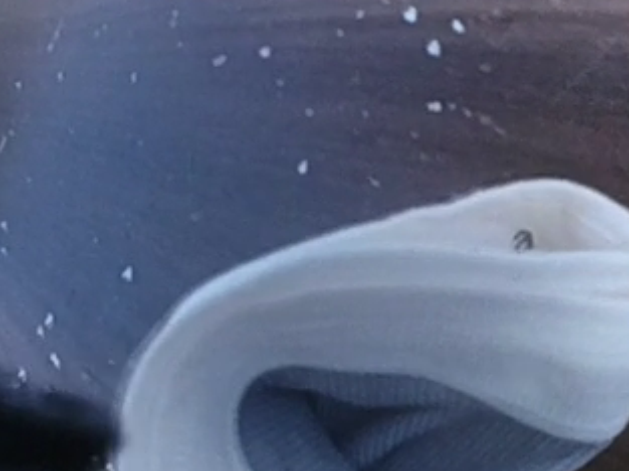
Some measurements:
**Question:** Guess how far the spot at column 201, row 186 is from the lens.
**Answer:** Approximately 19.0 cm

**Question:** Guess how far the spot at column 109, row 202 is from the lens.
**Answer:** Approximately 22.1 cm

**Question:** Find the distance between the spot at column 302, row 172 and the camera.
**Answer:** Approximately 16.6 cm

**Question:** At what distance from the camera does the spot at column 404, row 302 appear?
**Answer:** Approximately 9.7 cm

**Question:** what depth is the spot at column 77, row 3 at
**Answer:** Approximately 27.3 cm

